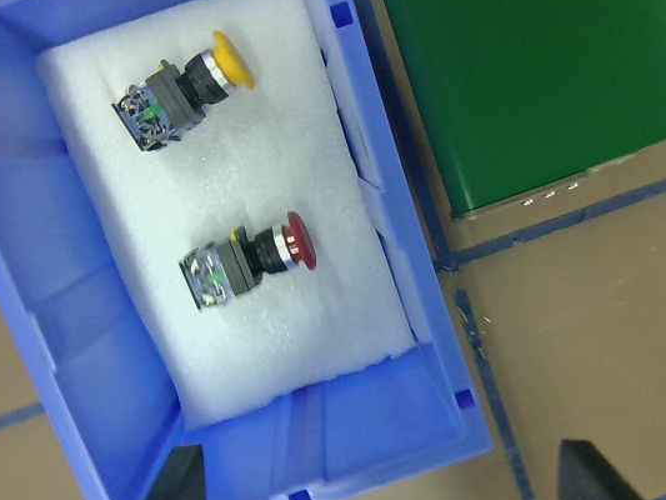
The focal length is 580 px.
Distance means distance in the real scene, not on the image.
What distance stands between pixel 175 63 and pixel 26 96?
0.084 m

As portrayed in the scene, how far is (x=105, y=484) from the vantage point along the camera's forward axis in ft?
0.903

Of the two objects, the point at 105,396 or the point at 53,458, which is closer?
the point at 105,396

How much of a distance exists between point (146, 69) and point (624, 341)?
36.8 cm

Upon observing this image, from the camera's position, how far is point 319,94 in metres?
0.343

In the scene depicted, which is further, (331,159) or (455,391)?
(331,159)

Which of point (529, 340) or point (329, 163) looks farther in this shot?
point (529, 340)

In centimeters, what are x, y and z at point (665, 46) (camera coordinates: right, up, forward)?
(17.9, 11.0, 30.9)

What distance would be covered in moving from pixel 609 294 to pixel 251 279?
0.250m

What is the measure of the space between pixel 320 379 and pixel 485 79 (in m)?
0.206

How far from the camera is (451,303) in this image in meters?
0.401

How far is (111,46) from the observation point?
339mm

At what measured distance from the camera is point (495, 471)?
425mm

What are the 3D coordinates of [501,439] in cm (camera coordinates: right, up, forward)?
(12.3, -13.8, 42.1)

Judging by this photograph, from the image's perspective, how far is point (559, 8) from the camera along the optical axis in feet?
0.999

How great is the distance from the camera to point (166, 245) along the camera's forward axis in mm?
354

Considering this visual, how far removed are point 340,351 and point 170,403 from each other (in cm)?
11.1

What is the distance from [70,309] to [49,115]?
0.122m

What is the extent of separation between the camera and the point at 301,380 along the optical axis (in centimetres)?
37.1

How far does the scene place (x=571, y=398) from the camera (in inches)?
16.44

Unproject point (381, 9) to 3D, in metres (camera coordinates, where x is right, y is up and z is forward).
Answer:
(0.031, 0.151, 0.361)

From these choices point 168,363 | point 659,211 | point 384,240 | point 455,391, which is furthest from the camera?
point 659,211

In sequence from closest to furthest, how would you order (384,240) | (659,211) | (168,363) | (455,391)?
1. (455,391)
2. (384,240)
3. (168,363)
4. (659,211)
